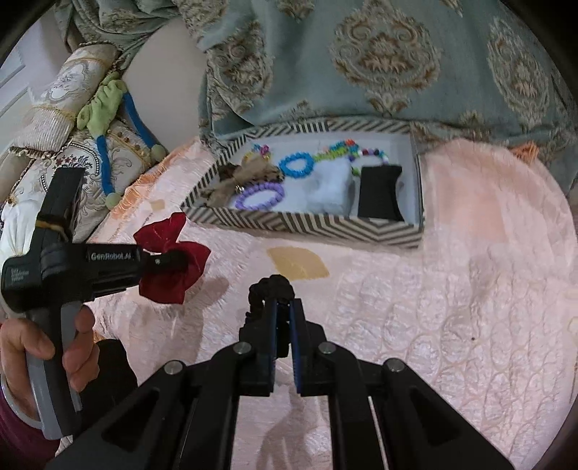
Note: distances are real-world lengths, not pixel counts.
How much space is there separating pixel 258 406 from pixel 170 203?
41.3 cm

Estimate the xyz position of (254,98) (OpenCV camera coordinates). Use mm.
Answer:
(-55, -333, 415)

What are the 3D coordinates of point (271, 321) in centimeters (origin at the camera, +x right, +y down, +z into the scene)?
(-0.3, 3.4, 9.8)

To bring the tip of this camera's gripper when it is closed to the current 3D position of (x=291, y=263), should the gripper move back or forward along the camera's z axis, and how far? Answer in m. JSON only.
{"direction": "forward", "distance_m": 0.101}

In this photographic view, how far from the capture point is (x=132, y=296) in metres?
0.272

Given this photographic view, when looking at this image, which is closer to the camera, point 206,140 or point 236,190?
point 236,190

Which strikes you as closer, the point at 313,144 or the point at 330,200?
the point at 330,200

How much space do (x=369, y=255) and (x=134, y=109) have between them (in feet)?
3.214

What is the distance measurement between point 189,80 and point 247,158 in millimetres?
397

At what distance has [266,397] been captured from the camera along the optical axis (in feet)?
0.480

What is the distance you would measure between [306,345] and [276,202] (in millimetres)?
236

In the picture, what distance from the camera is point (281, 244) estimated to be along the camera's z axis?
0.249m

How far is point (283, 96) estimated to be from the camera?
386 mm

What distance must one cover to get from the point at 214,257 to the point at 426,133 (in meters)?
0.380

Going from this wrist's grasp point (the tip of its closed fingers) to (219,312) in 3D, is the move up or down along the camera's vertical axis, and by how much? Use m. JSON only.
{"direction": "down", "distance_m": 0.031}

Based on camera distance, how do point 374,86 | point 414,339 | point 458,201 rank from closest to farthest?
point 414,339 < point 458,201 < point 374,86

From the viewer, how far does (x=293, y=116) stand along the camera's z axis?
15.38 inches

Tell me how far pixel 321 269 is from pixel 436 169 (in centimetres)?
22.9

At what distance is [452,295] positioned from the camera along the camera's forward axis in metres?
0.148

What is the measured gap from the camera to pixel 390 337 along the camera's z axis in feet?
0.491

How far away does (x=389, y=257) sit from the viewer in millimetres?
196

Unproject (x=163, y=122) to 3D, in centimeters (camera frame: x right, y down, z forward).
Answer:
(-42.9, -46.3, 64.7)

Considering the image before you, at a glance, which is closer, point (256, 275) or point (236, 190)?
point (256, 275)

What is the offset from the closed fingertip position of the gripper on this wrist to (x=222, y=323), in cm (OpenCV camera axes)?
(-5.7, 3.9, 7.7)

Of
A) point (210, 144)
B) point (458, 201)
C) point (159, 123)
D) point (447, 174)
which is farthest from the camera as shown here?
point (159, 123)

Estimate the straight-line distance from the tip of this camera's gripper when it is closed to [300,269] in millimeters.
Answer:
95

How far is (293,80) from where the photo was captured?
35.3cm
